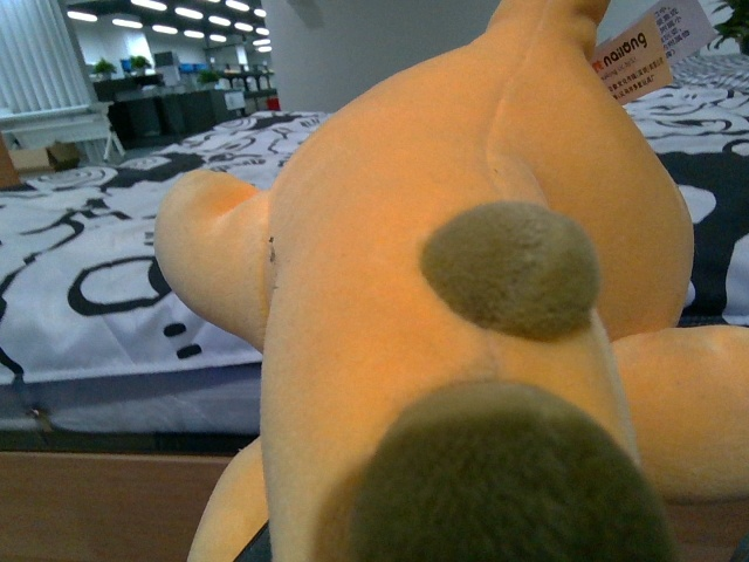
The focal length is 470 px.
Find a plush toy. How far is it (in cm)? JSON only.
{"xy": [457, 272], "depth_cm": 7.2}
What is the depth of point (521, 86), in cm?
11.6
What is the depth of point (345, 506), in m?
0.07
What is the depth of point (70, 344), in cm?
29.3
